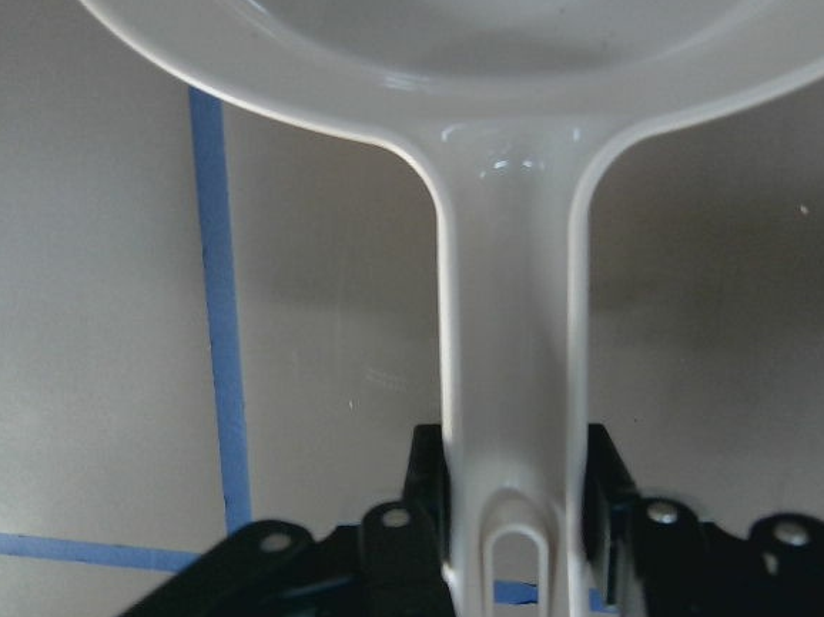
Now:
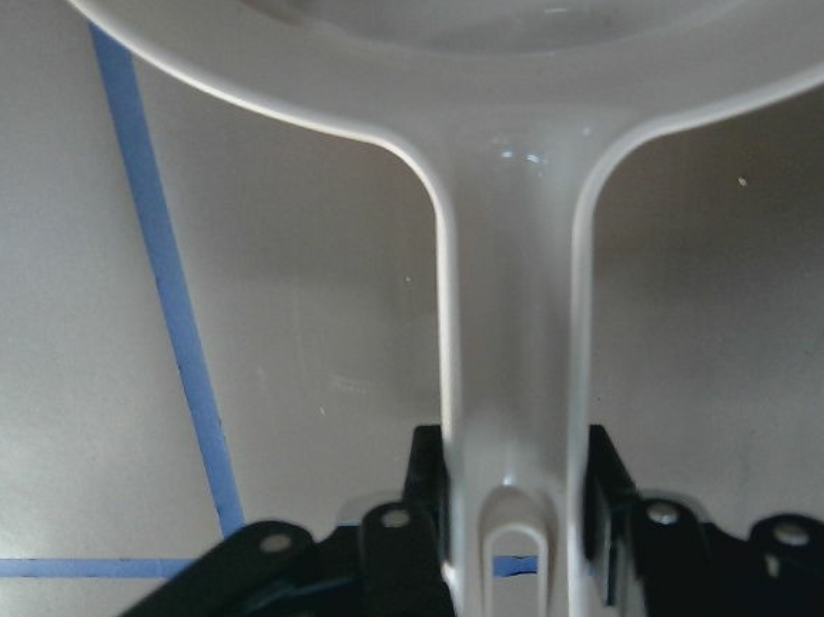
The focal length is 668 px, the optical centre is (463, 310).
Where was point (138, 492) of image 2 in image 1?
[146, 473]
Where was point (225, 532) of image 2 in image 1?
[230, 526]
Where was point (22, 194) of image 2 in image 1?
[81, 148]
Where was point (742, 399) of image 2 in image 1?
[781, 435]
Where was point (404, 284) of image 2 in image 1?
hidden
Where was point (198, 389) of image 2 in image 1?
[227, 369]
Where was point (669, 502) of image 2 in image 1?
on the gripper
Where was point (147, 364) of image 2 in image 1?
[178, 336]
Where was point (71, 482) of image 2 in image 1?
[78, 455]
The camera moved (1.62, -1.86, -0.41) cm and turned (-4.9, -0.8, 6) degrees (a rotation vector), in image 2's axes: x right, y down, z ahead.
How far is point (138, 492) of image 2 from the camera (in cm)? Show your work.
Match in image 1: (146, 473)
Lens distortion: small
Corrected for the turn = (146, 473) rotated by (4.9, 0.8, -6) degrees = (178, 444)
Disparity in y = 444 - 492 = -48 px
Pixels from centre = 444 - 310 = 134 px
Depth = (focal length × move down - pixels from centre × move ahead) / disparity = (668 × (-1.86) - 134 × (-0.41)) / (-48) = (-1242.48 - (-54.94)) / (-48) = -1187.54 / (-48) = 24.7 cm
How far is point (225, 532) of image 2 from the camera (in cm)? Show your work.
Match in image 1: (230, 526)
Lens distortion: small
Corrected for the turn = (230, 526) rotated by (4.9, 0.8, -6) degrees = (266, 486)
Disparity in y = 486 - 532 = -46 px
Pixels from centre = 486 - 310 = 176 px
Depth = (focal length × move down - pixels from centre × move ahead) / disparity = (668 × (-1.86) - 176 × (-0.41)) / (-46) = (-1242.48 - (-72.16)) / (-46) = -1170.32 / (-46) = 25.4 cm
